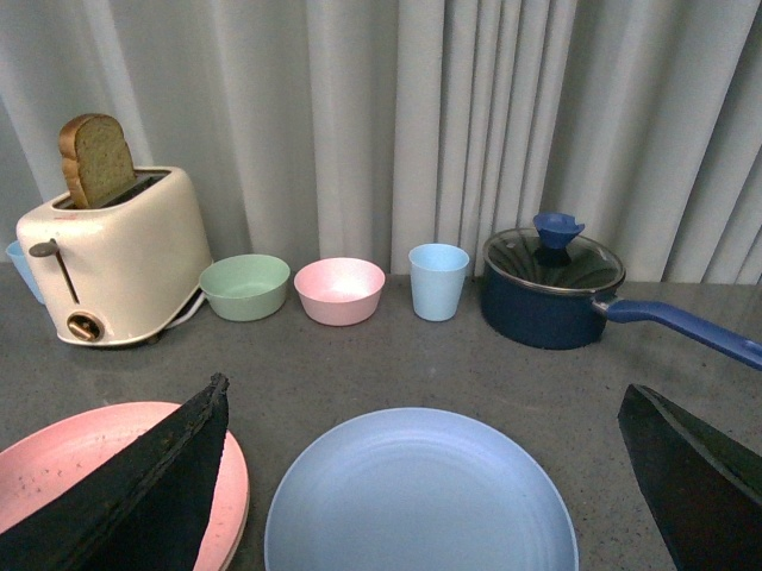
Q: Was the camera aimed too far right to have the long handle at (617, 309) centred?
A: no
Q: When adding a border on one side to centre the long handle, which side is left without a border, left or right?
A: left
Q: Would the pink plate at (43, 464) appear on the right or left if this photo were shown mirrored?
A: right
